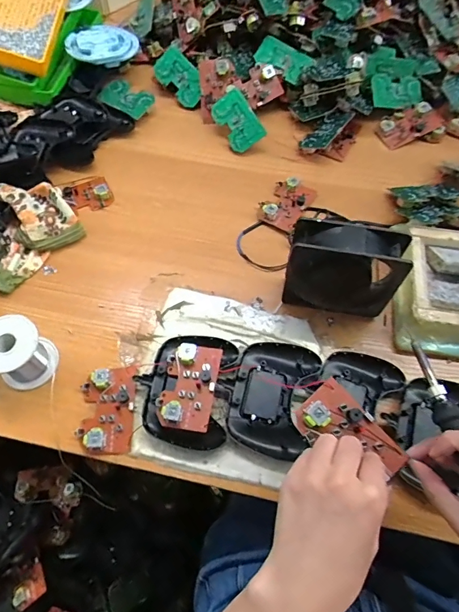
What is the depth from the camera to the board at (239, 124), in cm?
63.5
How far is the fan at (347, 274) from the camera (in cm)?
46.0
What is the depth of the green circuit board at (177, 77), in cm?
67.7
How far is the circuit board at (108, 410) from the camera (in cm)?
43.8
